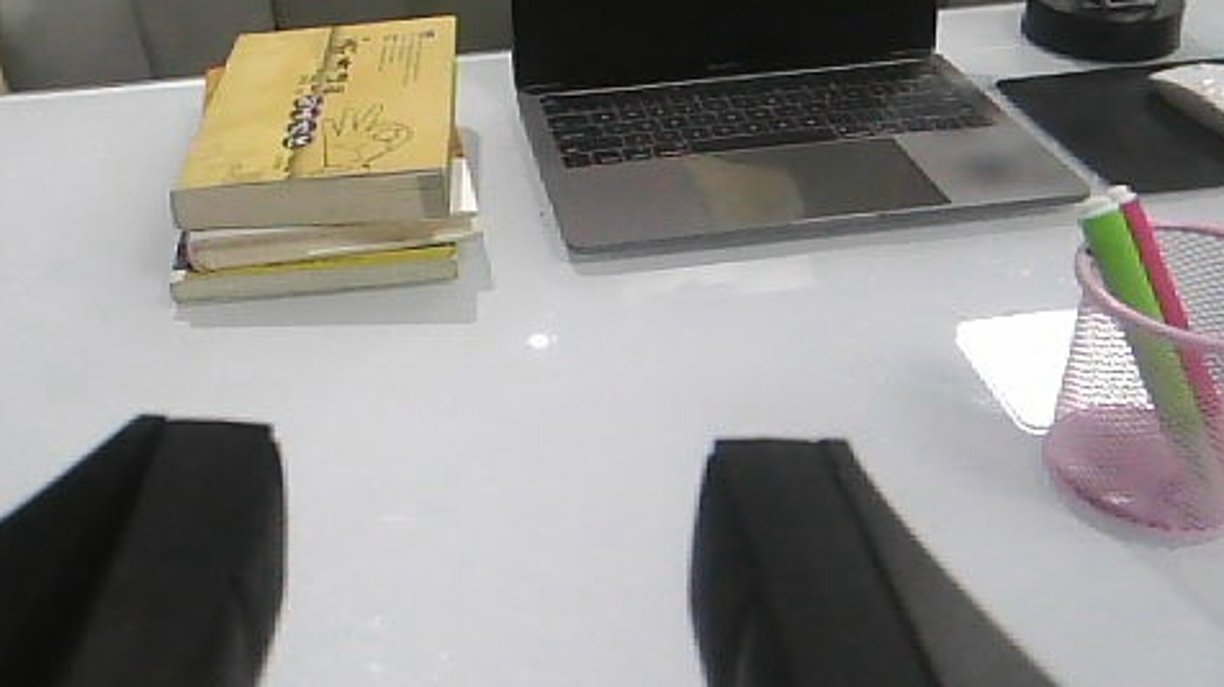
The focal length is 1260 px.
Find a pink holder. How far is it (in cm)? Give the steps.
Position in the image: (1171, 410)
Edges: (1158, 529), (1210, 227)
Size in the image = √((1210 - 1158)² + (529 - 227)²) = 306 px
Physical size ≈ 12.3 cm
Distance from the camera = focal length · physical size / size in the image = 1260 · 12.3 / 306 = 50.6 cm
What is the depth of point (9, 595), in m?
0.09
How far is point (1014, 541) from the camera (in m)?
0.51
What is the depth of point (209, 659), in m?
0.08
